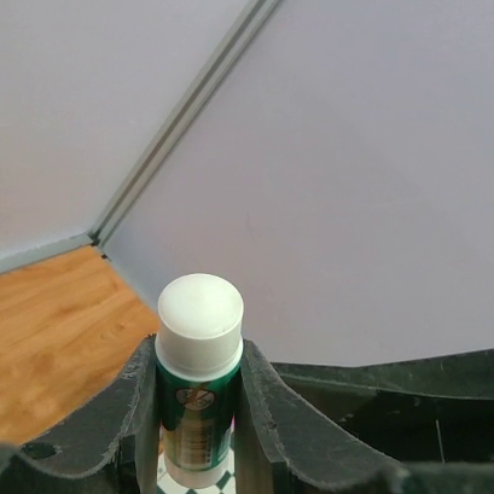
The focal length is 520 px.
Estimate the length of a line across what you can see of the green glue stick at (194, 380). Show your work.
Real size ≈ 1.6 cm
Endpoints: (160, 379), (231, 382)
Size in the image = √((231 - 160)² + (382 - 379)²) = 71 px
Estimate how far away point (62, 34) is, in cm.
49.9
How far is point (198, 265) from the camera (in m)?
0.897
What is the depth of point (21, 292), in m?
0.725
